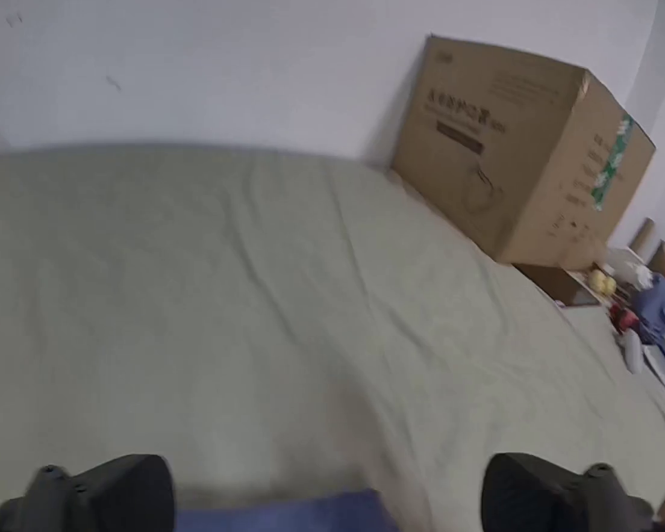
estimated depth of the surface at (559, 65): 55.7 centimetres.
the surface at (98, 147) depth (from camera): 73.7 centimetres.
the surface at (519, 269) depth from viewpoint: 74.9 centimetres.
